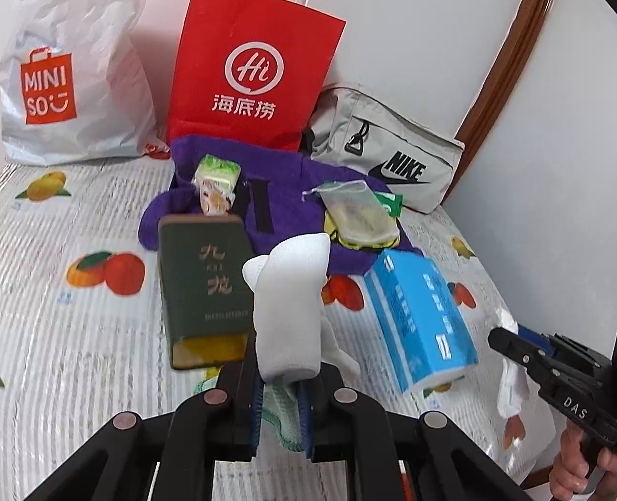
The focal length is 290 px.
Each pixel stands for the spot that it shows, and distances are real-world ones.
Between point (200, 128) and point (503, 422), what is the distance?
621mm

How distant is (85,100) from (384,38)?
54.8cm

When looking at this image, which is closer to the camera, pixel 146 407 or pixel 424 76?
pixel 146 407

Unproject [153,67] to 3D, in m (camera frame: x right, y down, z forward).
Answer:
(-0.258, -0.327, 0.387)

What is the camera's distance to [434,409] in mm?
271

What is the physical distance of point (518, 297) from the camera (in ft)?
1.95

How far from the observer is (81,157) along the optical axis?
298mm

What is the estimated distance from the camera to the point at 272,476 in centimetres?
17.3

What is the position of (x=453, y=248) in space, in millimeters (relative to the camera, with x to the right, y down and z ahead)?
(297, -7, 550)

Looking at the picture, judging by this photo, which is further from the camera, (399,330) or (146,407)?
(399,330)

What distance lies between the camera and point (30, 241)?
0.21 meters

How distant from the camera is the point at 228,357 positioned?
0.697ft

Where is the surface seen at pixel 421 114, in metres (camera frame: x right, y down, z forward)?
(0.289, -0.340, 0.645)

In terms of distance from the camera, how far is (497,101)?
598 millimetres

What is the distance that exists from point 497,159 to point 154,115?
31.24 inches

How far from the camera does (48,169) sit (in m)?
0.28

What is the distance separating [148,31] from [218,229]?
410mm

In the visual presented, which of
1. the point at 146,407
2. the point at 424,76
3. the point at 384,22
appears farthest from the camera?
the point at 424,76

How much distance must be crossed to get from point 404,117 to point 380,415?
534 mm

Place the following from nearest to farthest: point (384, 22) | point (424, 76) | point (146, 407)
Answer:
point (146, 407) < point (384, 22) < point (424, 76)

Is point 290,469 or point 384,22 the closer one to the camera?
point 290,469

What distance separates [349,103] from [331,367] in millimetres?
476

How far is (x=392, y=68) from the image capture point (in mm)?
534
